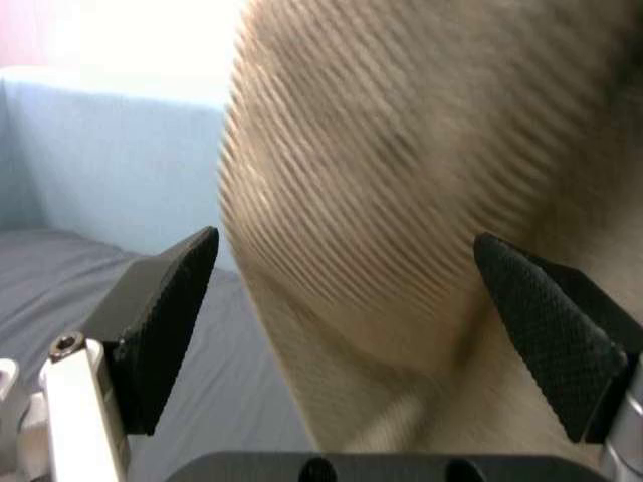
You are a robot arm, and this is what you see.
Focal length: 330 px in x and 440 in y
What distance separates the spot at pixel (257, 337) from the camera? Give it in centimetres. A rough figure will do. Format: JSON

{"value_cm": 62}

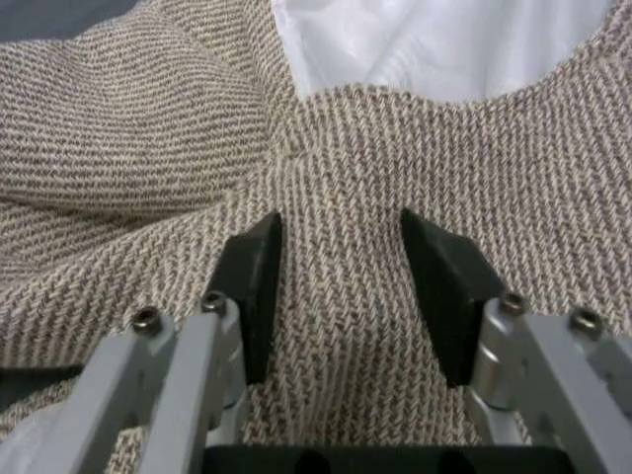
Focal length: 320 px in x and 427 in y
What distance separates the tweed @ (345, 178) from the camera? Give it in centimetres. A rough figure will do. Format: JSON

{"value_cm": 14}

